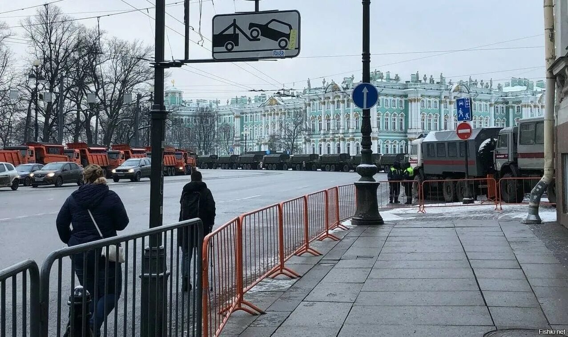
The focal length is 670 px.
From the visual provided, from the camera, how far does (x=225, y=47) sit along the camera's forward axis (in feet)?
26.0

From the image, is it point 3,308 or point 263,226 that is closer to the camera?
point 3,308

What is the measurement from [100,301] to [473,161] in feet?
88.5

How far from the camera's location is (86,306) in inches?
149

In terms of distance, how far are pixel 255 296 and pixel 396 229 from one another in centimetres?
697

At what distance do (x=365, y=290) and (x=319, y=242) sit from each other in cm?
458

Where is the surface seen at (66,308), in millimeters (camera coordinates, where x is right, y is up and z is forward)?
(-2050, -1323, 6344)

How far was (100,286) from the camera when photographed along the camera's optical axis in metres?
4.72

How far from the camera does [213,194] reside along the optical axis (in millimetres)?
28625

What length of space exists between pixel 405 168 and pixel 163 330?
24.2 metres

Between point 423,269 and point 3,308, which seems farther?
point 423,269

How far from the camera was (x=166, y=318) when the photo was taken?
5.05 meters

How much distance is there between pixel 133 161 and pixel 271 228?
127ft

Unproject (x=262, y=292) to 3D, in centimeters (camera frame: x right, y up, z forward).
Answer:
(-26, -148, 805)

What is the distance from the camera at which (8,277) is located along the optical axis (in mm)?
2869

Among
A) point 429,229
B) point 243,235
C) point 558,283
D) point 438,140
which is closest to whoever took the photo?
point 558,283

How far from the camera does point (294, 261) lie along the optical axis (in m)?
10.3

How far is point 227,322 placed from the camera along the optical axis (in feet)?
21.7

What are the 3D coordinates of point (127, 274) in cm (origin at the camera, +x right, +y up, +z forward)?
(-110, -74, 470)

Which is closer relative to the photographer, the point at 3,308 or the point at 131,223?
the point at 3,308

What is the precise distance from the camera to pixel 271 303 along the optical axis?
7.37 meters

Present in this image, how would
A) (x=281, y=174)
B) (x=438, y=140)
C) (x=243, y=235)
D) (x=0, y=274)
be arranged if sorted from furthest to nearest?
(x=281, y=174), (x=438, y=140), (x=243, y=235), (x=0, y=274)

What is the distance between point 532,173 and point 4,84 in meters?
46.9
